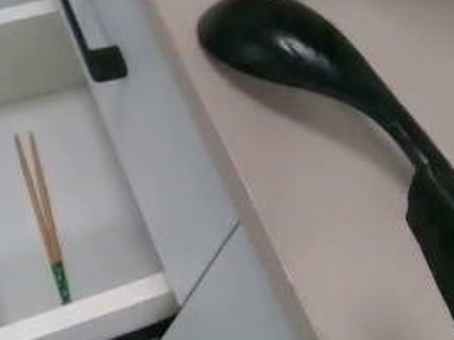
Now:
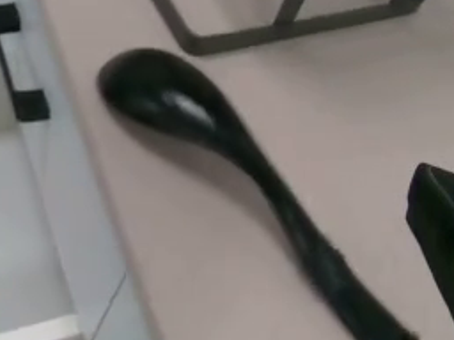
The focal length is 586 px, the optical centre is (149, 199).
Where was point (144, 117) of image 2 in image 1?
[250, 66]
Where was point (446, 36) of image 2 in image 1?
out of view
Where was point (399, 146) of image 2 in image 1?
out of view
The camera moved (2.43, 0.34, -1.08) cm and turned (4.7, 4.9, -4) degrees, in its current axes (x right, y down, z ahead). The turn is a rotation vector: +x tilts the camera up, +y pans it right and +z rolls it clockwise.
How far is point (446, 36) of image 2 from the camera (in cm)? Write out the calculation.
Match in image 1: out of view, so can't triangulate
Depth ≈ 28.6 cm
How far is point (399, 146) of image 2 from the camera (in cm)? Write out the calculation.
Match in image 1: out of view, so can't triangulate
Depth ≈ 24.6 cm
